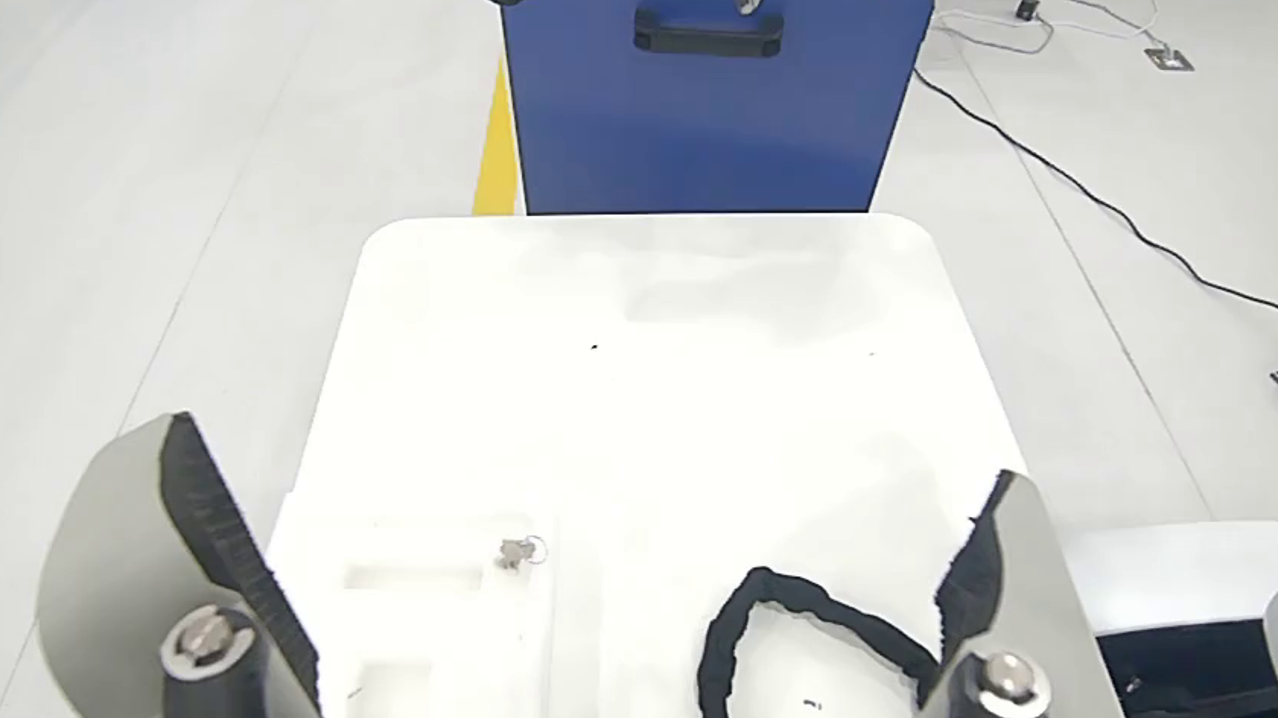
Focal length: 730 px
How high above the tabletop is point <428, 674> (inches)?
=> 1.1 inches
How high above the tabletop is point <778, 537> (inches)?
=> 0.0 inches
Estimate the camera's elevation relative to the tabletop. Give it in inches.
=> 19.3 inches
